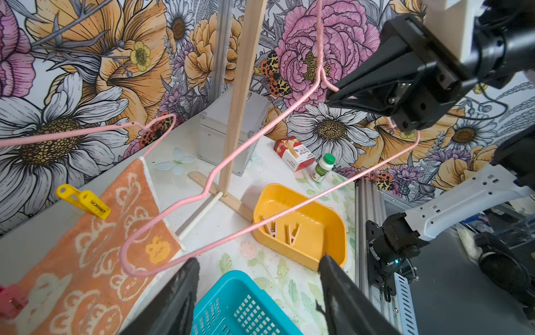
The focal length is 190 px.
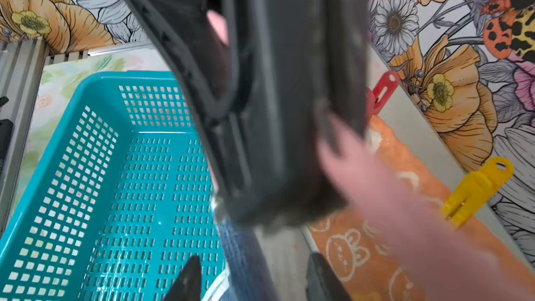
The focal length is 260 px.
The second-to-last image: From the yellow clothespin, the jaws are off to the right as seen in the photo.
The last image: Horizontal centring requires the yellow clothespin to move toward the left.
